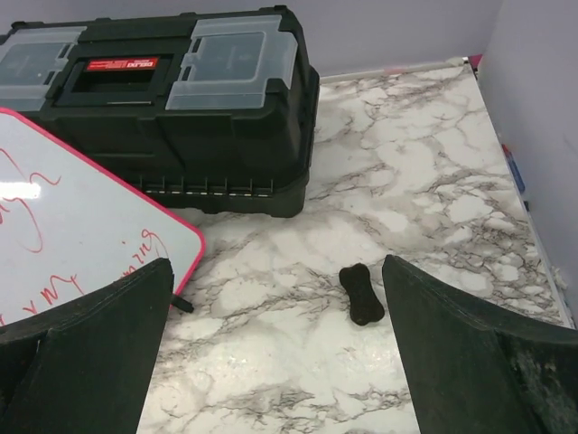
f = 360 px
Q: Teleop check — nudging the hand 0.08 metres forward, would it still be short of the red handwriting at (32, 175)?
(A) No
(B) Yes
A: (B)
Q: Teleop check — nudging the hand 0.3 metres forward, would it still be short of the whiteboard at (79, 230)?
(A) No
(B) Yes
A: (A)
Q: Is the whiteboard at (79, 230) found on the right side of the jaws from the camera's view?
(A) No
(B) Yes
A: (A)
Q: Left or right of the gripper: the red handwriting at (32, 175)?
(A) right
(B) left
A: (B)
